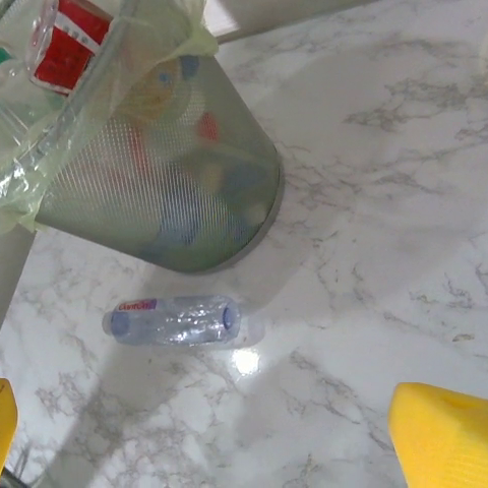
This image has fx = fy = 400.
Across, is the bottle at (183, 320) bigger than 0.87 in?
Yes.
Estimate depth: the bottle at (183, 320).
Approx. 17.3 in.
